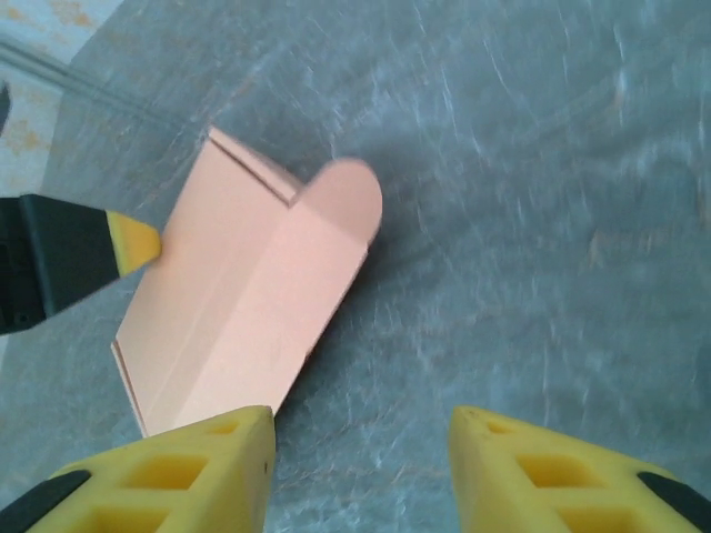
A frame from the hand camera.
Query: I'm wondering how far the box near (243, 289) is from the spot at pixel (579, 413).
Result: Roughly 14.0 centimetres.
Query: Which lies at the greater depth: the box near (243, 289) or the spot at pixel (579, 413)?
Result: Probably the box near (243, 289).
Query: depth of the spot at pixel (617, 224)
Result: Close to 14.2 centimetres.
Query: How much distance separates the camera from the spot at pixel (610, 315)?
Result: It's 13.8 centimetres away.
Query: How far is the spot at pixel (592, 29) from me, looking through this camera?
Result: Close to 16.0 centimetres.
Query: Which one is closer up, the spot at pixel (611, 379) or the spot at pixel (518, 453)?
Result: The spot at pixel (518, 453) sits closer.
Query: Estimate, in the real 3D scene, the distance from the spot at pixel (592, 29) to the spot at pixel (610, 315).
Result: Approximately 10.6 centimetres.
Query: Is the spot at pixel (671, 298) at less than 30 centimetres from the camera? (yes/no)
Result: yes
